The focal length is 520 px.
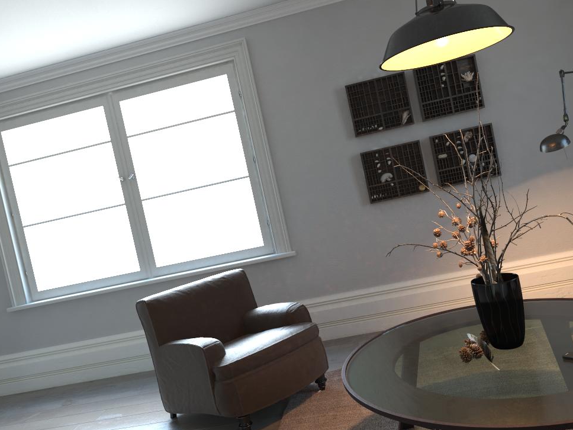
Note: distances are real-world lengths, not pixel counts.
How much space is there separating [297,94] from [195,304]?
1895 mm

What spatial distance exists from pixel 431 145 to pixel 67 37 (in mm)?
2882

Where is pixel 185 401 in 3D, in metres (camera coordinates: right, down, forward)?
(-0.59, 1.10, 3.09)

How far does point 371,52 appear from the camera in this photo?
4163mm

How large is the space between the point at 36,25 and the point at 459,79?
3.08 meters

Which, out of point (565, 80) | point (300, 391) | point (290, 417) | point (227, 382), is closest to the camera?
point (227, 382)

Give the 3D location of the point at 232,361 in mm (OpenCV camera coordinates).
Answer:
(-290, 785, 2817)

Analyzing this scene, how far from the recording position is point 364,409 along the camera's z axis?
2.88 m

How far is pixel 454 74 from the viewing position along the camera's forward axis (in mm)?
4075

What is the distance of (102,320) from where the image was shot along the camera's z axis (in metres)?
4.62

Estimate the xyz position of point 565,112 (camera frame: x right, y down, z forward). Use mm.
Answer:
(1592, -586, 3007)

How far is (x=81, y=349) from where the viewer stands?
4.64m

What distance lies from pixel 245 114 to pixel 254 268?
1293mm

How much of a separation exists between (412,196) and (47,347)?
136 inches

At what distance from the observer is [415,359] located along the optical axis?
2.14 metres

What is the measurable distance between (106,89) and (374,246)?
2.62 meters

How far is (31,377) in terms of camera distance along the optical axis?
15.5 feet

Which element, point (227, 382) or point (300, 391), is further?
point (300, 391)

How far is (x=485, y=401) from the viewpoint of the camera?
5.44 ft

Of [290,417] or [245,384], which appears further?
[290,417]

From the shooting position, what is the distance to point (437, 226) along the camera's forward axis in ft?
13.8

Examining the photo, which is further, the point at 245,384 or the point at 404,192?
the point at 404,192

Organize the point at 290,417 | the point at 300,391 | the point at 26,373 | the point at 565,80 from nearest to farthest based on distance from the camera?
the point at 290,417
the point at 300,391
the point at 565,80
the point at 26,373
